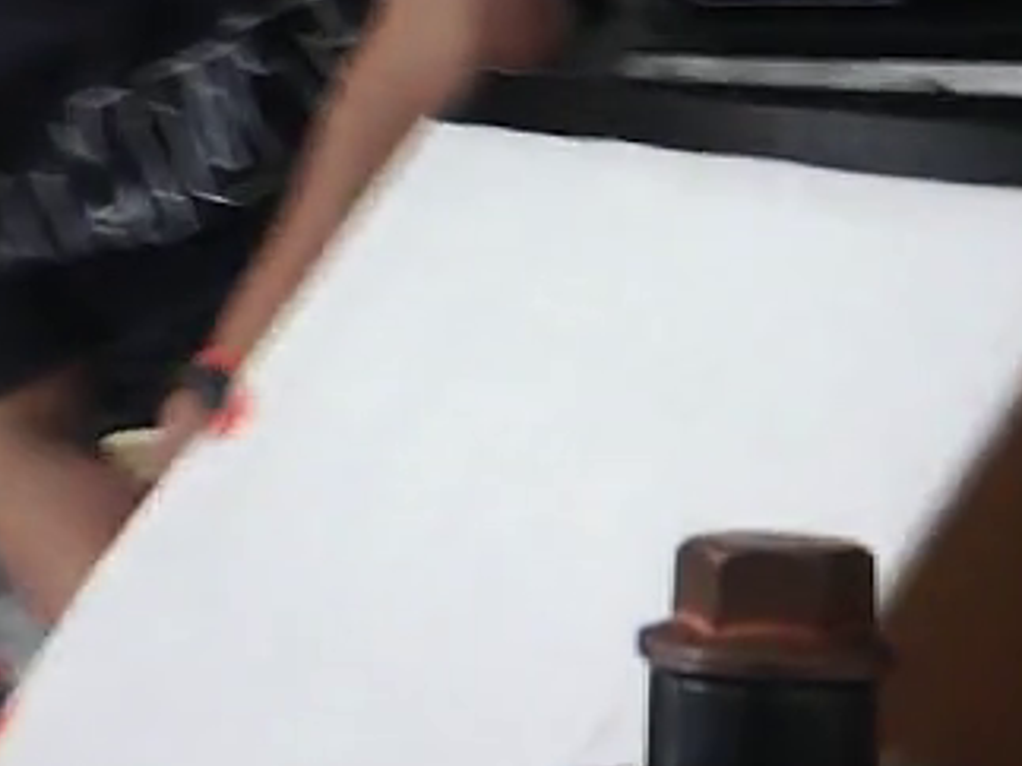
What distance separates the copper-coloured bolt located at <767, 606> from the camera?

10.8 cm

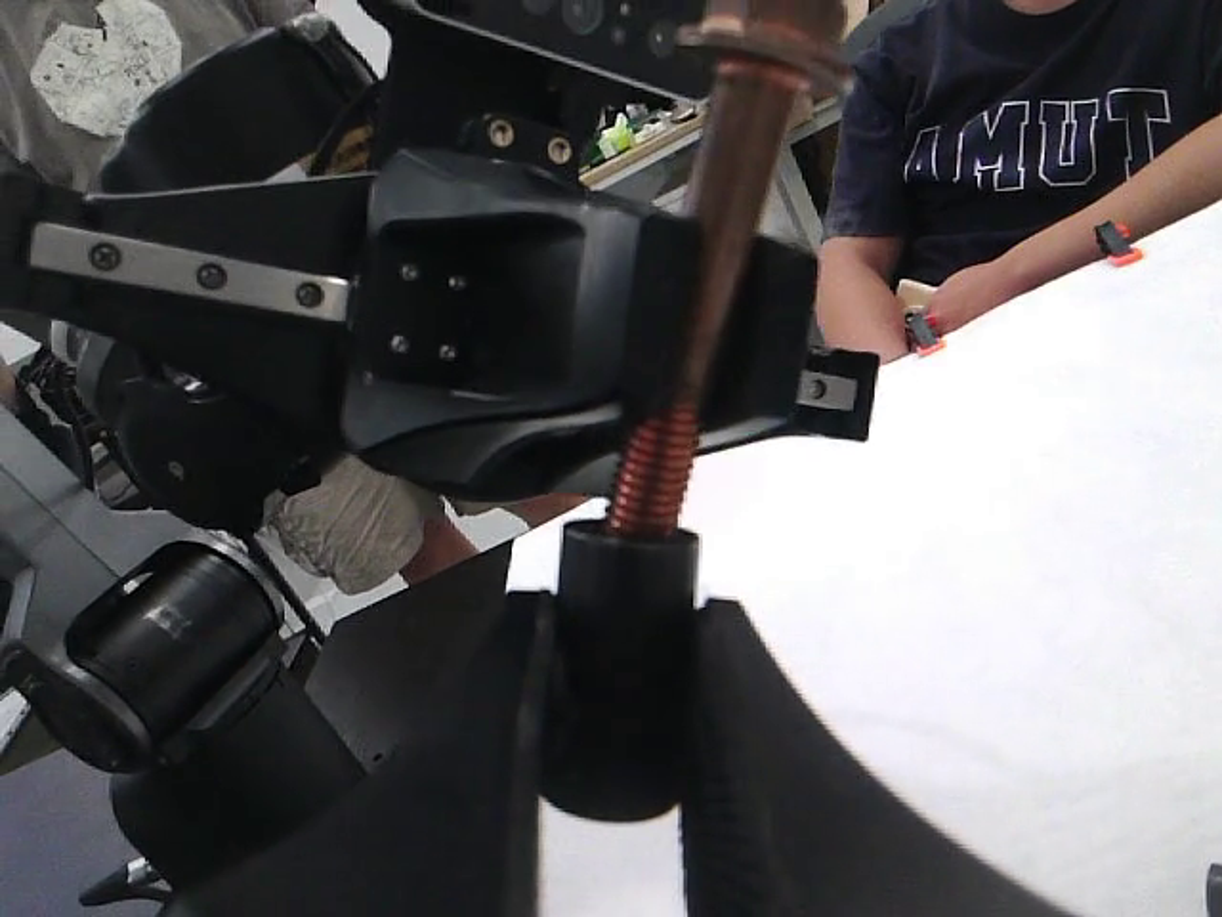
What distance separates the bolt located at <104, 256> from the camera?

13.9 cm

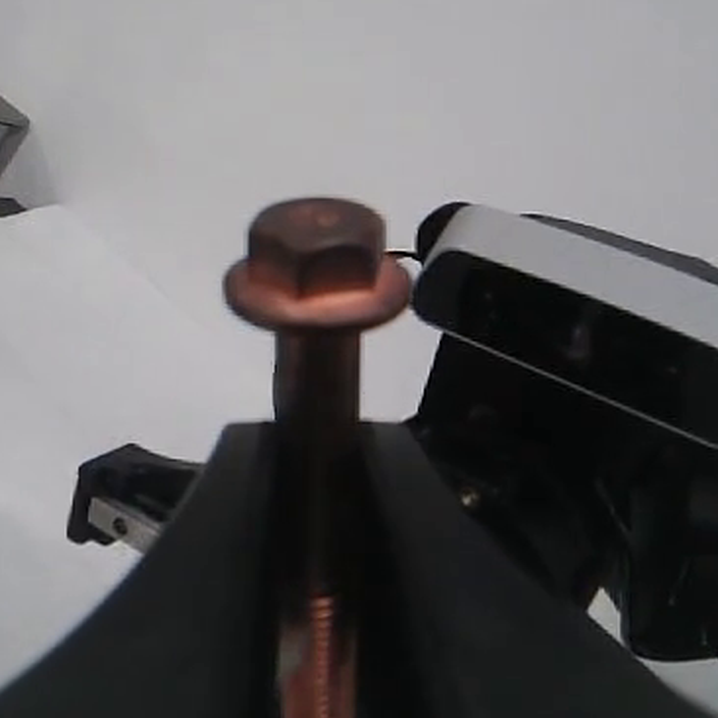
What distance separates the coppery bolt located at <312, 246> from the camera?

9.5 cm

